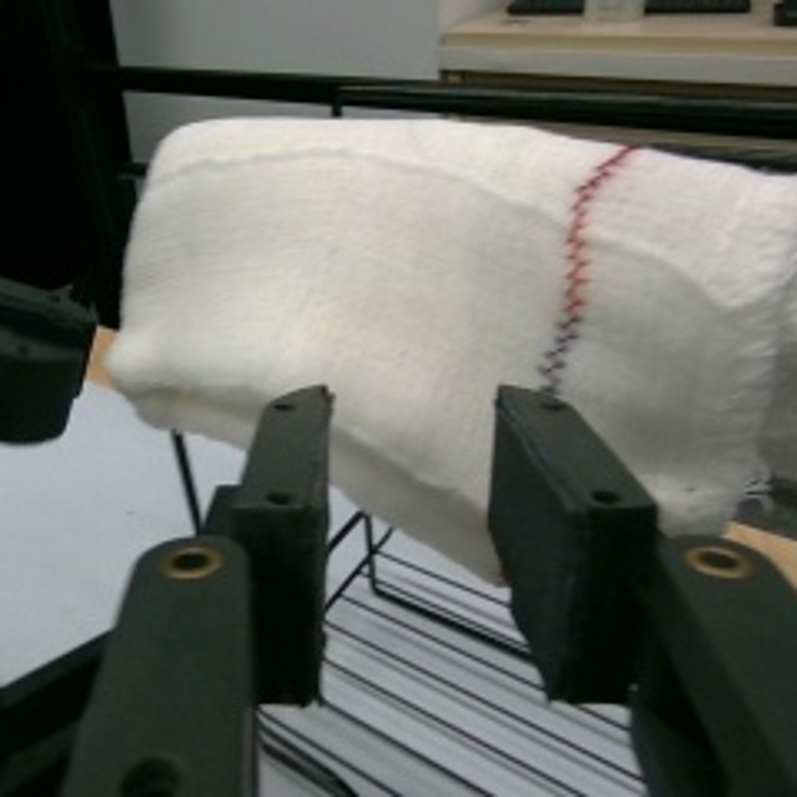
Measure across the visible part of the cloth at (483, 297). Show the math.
True size: about 8.5 cm
Edge pixels: (442, 549), (512, 126)
Size in the image = sqrt((512 - 442)^2 + (549 - 126)^2) = 429 px
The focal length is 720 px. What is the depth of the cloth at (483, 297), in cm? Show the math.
Distance = focal length * true size / size in the image = 720 * 8.5 / 429 = 14.3 cm
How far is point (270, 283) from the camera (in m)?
0.158
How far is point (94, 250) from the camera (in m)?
1.650
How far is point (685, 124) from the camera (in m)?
0.910
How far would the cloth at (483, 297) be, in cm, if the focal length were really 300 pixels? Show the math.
Distance = focal length * true size / size in the image = 300 * 8.5 / 429 = 5.9 cm
